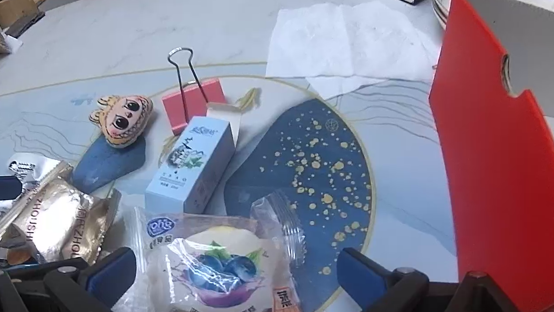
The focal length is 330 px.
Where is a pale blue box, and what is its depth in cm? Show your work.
Pixel: (189, 174)
Opposite edges: (167, 155), (218, 182)
Apparent size = √((218 − 167)² + (182 − 155)²) = 58 px
Real size ≈ 4.0 cm
Depth = focal length × real size ÷ apparent size = 330 × 4.0 ÷ 58 = 22.8 cm
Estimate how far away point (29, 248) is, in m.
0.204
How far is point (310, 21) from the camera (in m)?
0.351
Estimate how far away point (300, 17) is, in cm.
36.2
